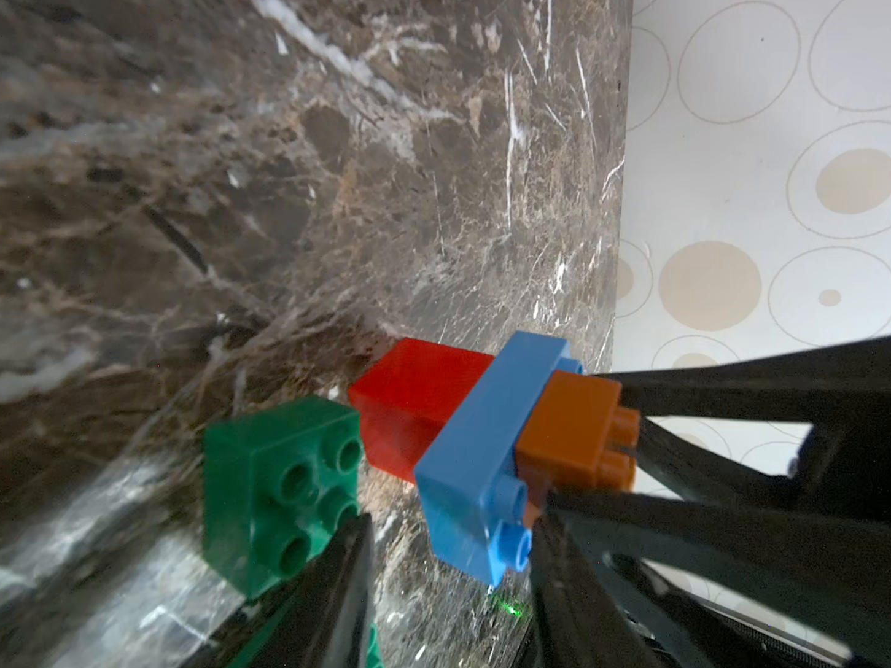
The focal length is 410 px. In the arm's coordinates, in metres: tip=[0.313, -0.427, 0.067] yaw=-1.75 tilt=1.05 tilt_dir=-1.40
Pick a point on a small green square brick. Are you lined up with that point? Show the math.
Small green square brick: at (274, 483)
Spot straight below the gripper: (448, 536)
Error right in the picture ≈ -0.023 m
Error up in the picture ≈ 0.015 m
Picture right, in the arm's axes = (cos(yaw), sin(yaw)) = (cos(-1.75), sin(-1.75)) = (-0.178, -0.984)
Picture up, in the arm's axes = (-sin(yaw), cos(yaw)) = (0.984, -0.178)
Move = error right × picture right + error up × picture up = -0.023 × (-0.178, -0.984) + 0.015 × (0.984, -0.178) = (0.019, 0.020) m
Target = tip + move = (0.313, -0.427) + (0.019, 0.020) = (0.332, -0.407) m
Length of the move = √(0.019² + 0.020²) = 0.028 m
Lined up (within 0.02 m)? 0.028 ≥ 0.02, so no
